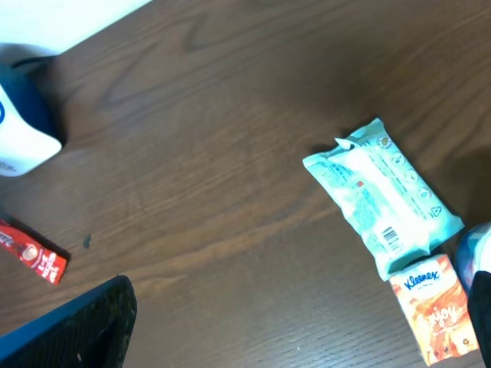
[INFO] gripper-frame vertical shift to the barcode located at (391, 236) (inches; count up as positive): -4
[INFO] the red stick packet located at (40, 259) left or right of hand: left
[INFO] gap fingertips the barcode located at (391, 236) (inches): 9
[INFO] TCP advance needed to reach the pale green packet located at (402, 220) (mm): 180
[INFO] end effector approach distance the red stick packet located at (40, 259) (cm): 25
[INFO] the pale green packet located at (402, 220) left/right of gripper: right
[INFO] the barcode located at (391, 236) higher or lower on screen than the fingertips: higher
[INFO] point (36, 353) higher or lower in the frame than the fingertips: lower
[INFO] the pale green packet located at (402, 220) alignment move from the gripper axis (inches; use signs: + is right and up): [4, -3]
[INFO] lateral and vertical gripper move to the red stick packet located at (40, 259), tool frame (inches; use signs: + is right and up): [-12, -7]
